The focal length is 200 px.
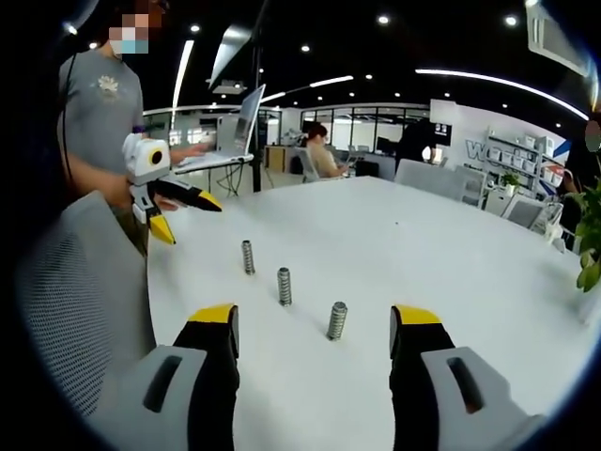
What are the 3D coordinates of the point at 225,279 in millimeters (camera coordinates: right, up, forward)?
(-132, -93, 288)

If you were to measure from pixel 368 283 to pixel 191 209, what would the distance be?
57.9cm

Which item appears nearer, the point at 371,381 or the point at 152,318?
the point at 371,381

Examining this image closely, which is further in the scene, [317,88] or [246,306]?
[317,88]

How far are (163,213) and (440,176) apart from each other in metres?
1.324

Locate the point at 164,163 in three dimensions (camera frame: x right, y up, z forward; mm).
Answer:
(-240, 97, 258)

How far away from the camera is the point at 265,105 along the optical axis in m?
5.490

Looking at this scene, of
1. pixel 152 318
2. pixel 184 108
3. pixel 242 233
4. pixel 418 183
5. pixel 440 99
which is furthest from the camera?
pixel 184 108

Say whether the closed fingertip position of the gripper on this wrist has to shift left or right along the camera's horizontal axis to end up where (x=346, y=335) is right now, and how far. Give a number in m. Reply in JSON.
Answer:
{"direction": "right", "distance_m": 0.041}

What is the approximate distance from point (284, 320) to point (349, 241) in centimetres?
25.2

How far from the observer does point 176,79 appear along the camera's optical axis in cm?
322.8

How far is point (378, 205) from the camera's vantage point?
27.08 inches

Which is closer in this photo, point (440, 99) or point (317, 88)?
point (440, 99)

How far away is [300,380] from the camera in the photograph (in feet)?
0.490

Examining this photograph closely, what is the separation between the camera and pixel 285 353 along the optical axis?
17.9cm

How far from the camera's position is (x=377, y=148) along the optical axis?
203.65 inches

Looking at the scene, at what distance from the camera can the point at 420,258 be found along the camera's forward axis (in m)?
0.362

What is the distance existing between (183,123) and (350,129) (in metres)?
5.211

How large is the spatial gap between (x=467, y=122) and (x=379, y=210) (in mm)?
5773

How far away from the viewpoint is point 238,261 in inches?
13.28

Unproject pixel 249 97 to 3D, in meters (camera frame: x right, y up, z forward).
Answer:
(-0.245, 0.510, 0.680)

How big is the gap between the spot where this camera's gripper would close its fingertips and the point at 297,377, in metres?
0.098

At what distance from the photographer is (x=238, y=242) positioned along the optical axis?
1.314ft

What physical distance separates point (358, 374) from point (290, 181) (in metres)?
4.517

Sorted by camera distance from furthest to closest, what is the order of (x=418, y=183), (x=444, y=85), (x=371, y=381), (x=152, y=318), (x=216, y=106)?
(x=216, y=106)
(x=444, y=85)
(x=418, y=183)
(x=152, y=318)
(x=371, y=381)

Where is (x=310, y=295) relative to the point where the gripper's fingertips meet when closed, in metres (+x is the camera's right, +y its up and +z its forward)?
(-0.002, -0.044, 0.144)

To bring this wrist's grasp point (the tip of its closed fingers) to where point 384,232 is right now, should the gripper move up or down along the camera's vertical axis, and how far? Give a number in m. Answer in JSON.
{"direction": "up", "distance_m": 0.033}
